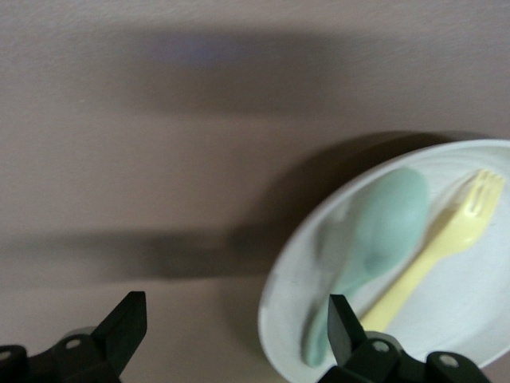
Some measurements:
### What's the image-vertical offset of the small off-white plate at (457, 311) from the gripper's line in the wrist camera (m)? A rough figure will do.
down: 0.03

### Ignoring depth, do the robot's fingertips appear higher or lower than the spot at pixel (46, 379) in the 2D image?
higher

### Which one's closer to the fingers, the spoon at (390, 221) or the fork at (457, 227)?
spoon

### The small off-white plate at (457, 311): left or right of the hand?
right

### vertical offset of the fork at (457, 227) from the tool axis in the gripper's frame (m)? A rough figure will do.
up: 0.04

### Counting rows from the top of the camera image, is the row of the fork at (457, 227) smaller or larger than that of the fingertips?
smaller

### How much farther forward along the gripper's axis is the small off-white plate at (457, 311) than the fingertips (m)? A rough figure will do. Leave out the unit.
0.06

